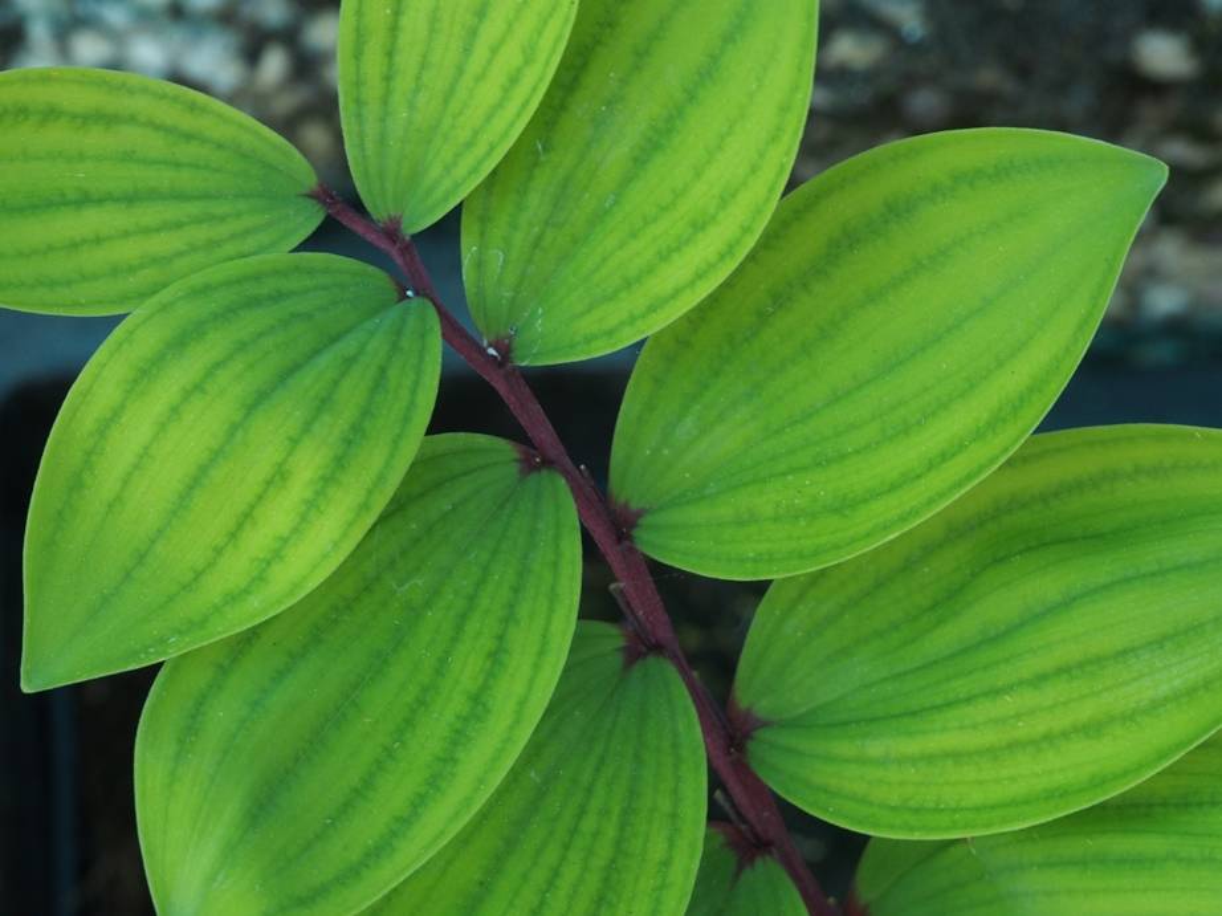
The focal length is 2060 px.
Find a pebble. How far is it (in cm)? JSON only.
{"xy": [1165, 56], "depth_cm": 43.7}
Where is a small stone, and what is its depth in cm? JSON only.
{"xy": [854, 51], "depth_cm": 44.8}
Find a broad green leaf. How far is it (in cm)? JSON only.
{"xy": [874, 349], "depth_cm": 28.1}
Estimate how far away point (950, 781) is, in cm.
28.8
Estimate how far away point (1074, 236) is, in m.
0.274
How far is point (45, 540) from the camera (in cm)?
27.6
